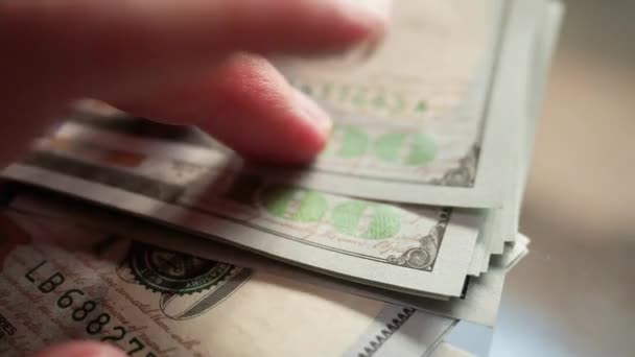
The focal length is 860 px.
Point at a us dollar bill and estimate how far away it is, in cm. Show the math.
Location: (211, 250)
Edges: (10, 204), (499, 300)
Apparent size = √((499 − 10)² + (300 − 204)²) = 498 px
Actual size ≈ 7.6 cm
Distance from the camera = focal length × actual size ÷ apparent size = 860 × 7.6 ÷ 498 = 13.1 cm
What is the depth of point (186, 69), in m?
0.10
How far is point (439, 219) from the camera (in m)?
0.13
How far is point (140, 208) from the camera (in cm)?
13.5
